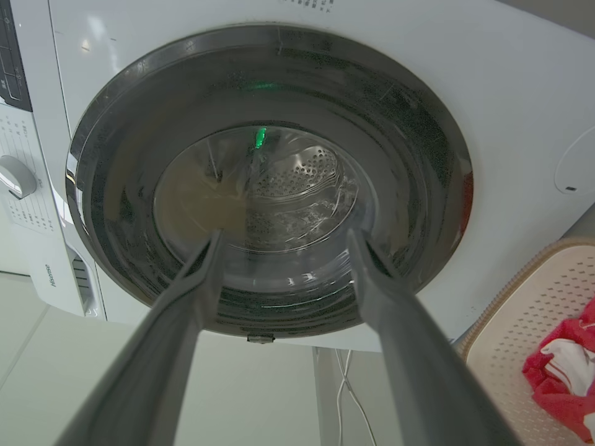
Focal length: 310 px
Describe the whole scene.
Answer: A front-loading washing machine is seen at a tilted angle, with its round dark-rimmed door closed and the metal drum showing through the glass. A light-colored basket with red and white fabric sits at the lower right, and a white cord hangs near the bottom. Two blurry grey gripper fingers reach in from the bottom edge.
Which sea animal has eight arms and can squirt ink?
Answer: An octopus
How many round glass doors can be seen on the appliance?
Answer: One
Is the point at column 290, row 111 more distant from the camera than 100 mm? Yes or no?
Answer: Yes
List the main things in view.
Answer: Washing machine, basket, red and white cloth, white cord, gripper fingers
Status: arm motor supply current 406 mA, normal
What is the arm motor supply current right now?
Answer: The arm motor supply current is 406 mA.
